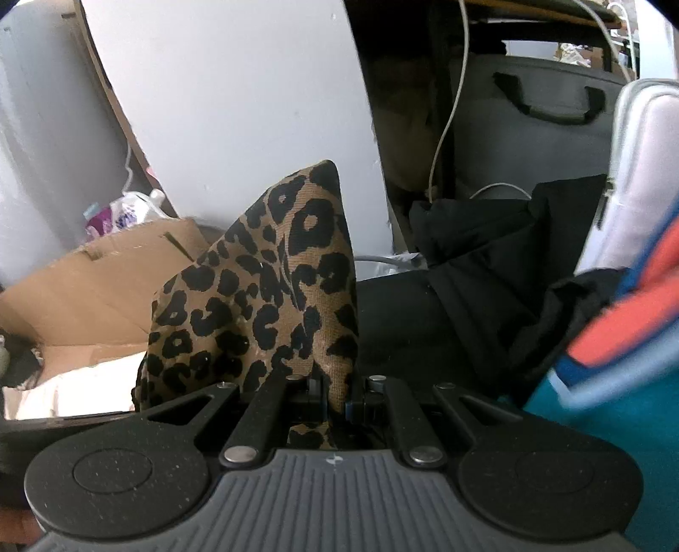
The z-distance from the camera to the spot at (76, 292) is 38 centimetres.
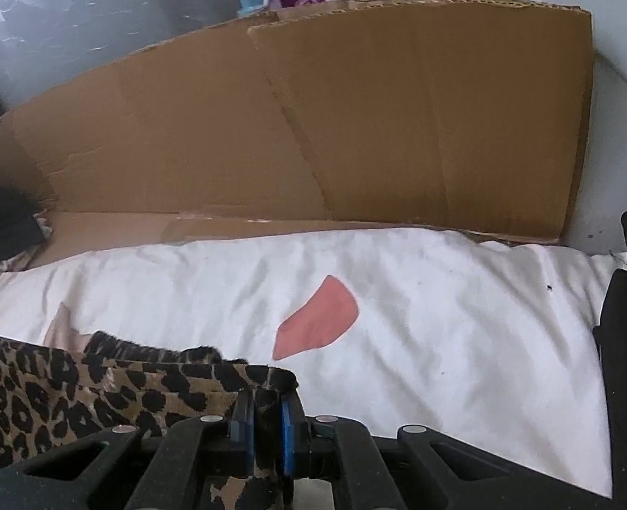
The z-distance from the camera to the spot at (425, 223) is 35 centimetres.
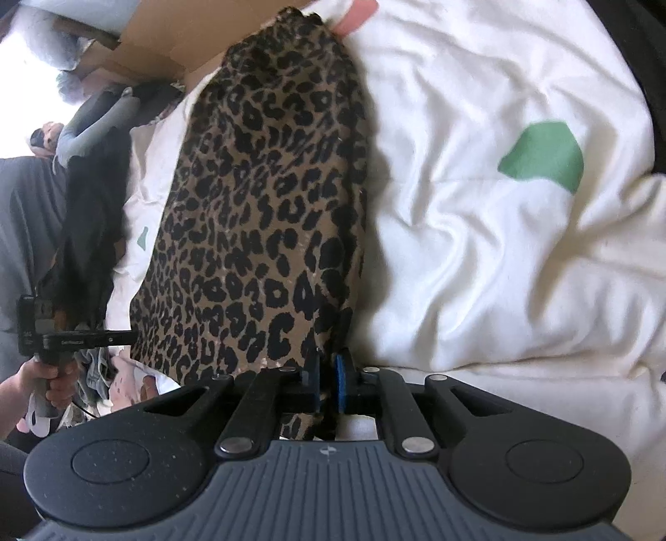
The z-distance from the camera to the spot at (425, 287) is 14 centimetres.
